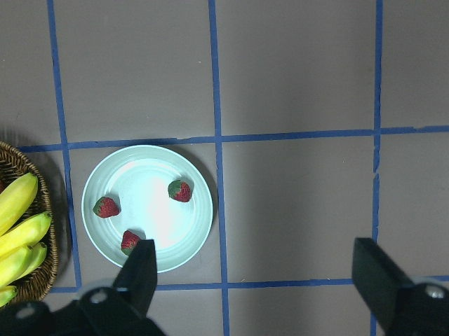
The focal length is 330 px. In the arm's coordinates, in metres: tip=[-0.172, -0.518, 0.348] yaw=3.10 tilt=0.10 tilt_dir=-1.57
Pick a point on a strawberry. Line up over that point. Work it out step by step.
Strawberry: pixel (105, 208)
Spot straight below the gripper: (244, 168)
Gap right in the image ≈ -0.209 m
Gap up in the image ≈ -0.056 m
Image right, in the arm's axes = (cos(yaw), sin(yaw)) = (cos(3.10), sin(3.10)) = (-0.999, 0.042)
Image up, in the arm's axes = (-sin(yaw), cos(yaw)) = (-0.042, -0.999)
Move = gap right × image right + gap up × image up = -0.209 × (-0.999, 0.042) + (-0.056) × (-0.042, -0.999) = (0.211, 0.047) m
Goal = tip + move = (-0.172, -0.518) + (0.211, 0.047) = (0.039, -0.471) m
Distance to move = √(0.211² + 0.047²) = 0.216 m
Lined up to begin with (within 0.02 m)? 0.216 ≥ 0.02, so no
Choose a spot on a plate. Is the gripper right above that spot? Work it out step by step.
Plate: pixel (135, 176)
Spot straight below the gripper: (244, 168)
Gap right in the image ≈ -0.169 m
Gap up in the image ≈ -0.011 m
Image right, in the arm's axes = (cos(yaw), sin(yaw)) = (cos(3.10), sin(3.10)) = (-0.999, 0.042)
Image up, in the arm's axes = (-sin(yaw), cos(yaw)) = (-0.042, -0.999)
Move = gap right × image right + gap up × image up = -0.169 × (-0.999, 0.042) + (-0.011) × (-0.042, -0.999) = (0.169, 0.004) m
Goal = tip + move = (-0.172, -0.518) + (0.169, 0.004) = (-0.003, -0.514) m
Distance to move = √(0.169² + 0.004²) = 0.169 m
Lined up (within 0.02 m)? 0.169 ≥ 0.02, so no
